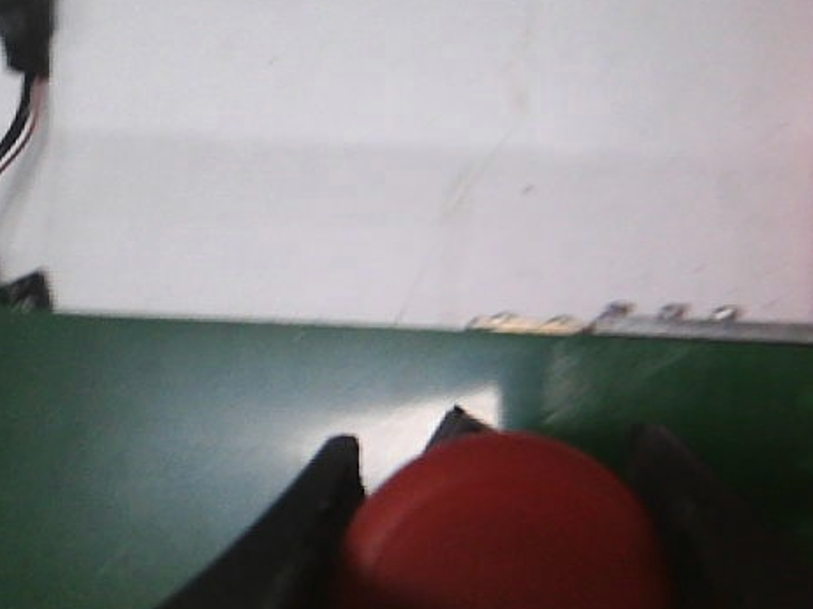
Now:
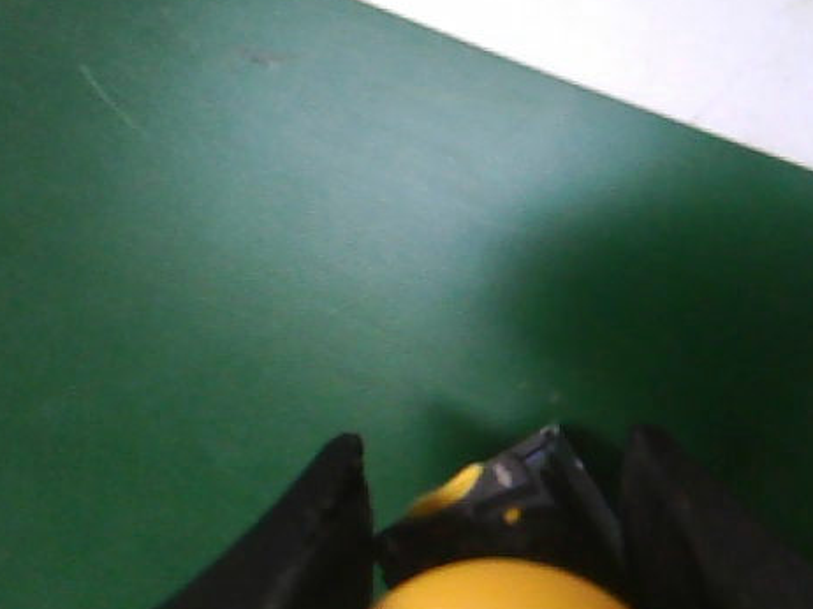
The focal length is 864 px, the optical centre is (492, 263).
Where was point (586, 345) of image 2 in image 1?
hidden
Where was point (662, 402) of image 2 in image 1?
hidden
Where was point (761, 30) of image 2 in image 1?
[429, 238]
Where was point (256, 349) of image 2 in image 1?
[84, 573]
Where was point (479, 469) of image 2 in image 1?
hidden
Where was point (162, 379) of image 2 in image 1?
out of view
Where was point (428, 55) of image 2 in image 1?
[158, 331]
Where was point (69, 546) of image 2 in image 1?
out of view
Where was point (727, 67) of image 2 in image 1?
[414, 269]
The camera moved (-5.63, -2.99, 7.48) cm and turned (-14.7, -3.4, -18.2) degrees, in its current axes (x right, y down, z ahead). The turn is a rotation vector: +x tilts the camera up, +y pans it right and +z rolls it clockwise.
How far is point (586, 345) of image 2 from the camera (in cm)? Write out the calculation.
Same point in image 1: hidden, so can't triangulate
Depth by eye ≈ 15.5 cm
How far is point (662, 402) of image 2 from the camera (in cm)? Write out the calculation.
Same point in image 1: hidden, so can't triangulate
Depth by eye ≈ 15.4 cm
